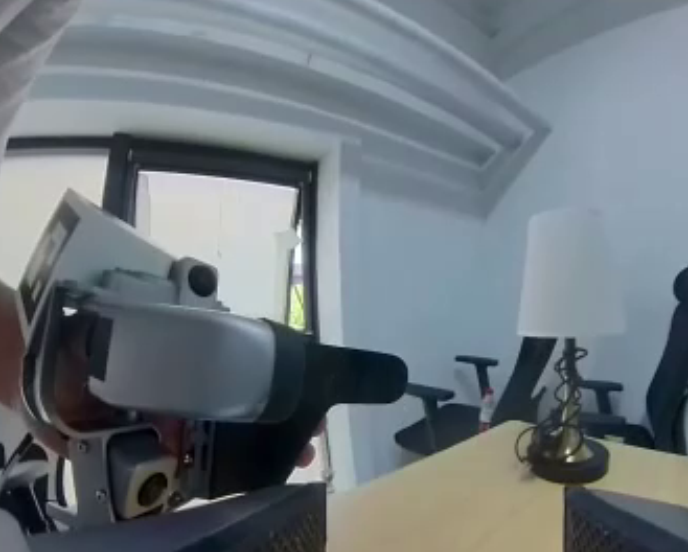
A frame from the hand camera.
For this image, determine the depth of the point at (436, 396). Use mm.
around 1035 mm

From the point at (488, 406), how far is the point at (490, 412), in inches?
around 1.1 in

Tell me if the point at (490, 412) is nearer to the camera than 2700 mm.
yes

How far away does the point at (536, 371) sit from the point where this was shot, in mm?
around 979 mm

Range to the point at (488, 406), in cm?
around 113.4 cm

